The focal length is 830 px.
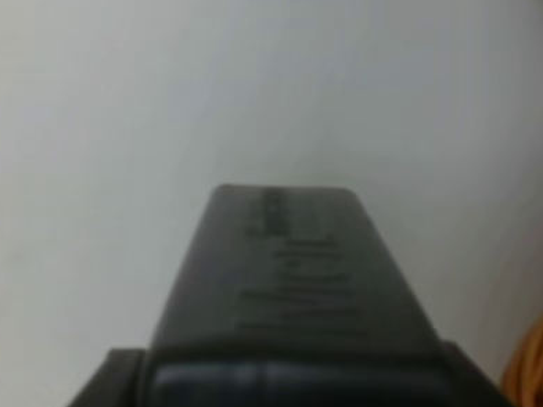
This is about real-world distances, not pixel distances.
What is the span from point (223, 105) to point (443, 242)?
0.075 m

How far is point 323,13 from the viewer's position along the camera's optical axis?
8.55 inches

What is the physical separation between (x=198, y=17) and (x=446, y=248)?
96 millimetres

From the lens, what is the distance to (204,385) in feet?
0.285

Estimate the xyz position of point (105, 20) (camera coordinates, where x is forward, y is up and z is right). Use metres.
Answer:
(0.210, 0.047, -0.042)

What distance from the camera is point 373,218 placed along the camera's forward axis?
23.4 centimetres

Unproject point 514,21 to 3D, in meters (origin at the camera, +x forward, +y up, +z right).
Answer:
(0.222, 0.048, 0.064)

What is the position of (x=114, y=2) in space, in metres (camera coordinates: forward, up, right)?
(0.210, 0.051, -0.040)

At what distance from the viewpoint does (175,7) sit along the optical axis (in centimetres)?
21.2

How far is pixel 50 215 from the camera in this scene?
221 mm

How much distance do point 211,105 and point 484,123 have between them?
75 millimetres

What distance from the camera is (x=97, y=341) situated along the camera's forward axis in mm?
231

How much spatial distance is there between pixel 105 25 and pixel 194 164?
0.140ft

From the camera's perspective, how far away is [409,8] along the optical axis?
0.219m

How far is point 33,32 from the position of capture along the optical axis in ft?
0.685

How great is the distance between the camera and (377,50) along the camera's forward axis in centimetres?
22.1

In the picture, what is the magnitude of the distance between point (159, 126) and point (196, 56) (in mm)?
21
